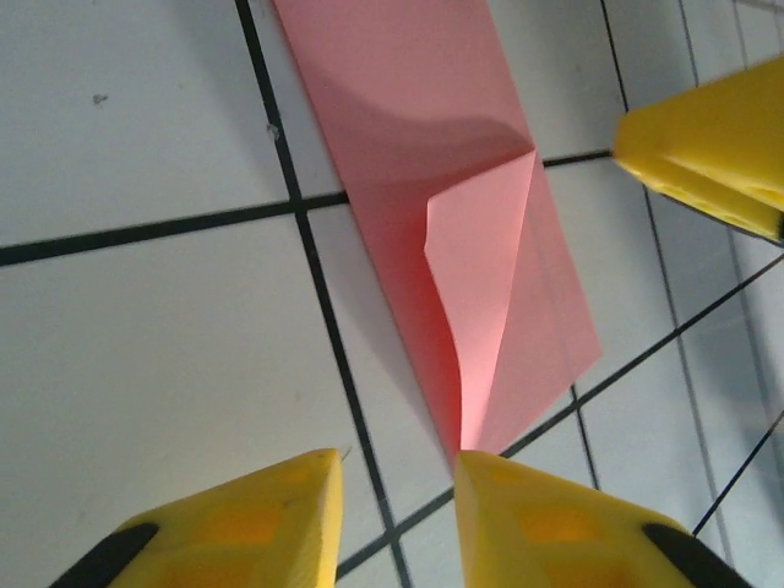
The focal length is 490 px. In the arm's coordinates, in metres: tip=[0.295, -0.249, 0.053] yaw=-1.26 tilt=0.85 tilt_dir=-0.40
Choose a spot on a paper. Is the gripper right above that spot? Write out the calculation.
Paper: at (407, 79)
Where the gripper would land: (297, 445)
Gap right in the image ≈ 0.034 m
Gap up in the image ≈ 0.117 m
Image right, in the arm's axes = (cos(yaw), sin(yaw)) = (cos(-1.26), sin(-1.26)) = (0.306, -0.952)
Image up, in the arm's axes = (-sin(yaw), cos(yaw)) = (0.952, 0.306)
Move = gap right · image right + gap up · image up = 0.034 · (0.306, -0.952) + 0.117 · (0.952, 0.306) = (0.122, 0.003) m
Target = tip + move = (0.295, -0.249) + (0.122, 0.003) = (0.417, -0.246) m
Length of the move = √(0.122² + 0.003²) = 0.122 m
Lined up (within 0.02 m)? 0.122 ≥ 0.02, so no
